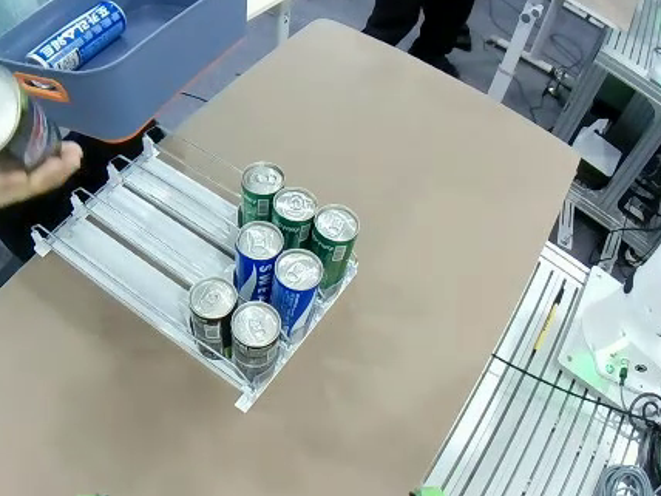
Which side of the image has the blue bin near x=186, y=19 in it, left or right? left
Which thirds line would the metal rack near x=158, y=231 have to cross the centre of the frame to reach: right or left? right
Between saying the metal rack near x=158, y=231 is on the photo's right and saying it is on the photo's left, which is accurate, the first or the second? the second
